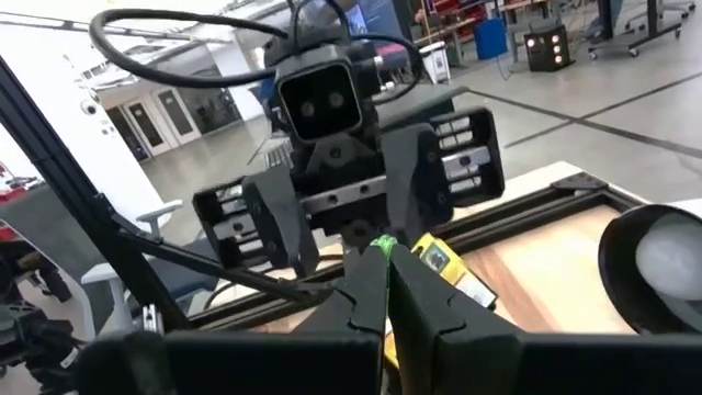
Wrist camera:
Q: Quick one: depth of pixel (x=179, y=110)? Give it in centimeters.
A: 518.8 centimeters
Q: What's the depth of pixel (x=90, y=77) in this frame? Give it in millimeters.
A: 4172 millimeters
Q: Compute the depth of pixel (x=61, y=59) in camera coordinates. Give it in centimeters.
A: 347.4 centimeters
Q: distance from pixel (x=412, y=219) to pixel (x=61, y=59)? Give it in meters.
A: 4.596 meters
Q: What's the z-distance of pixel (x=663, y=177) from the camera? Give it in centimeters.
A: 194.5 centimeters
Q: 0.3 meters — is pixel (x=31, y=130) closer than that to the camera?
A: No
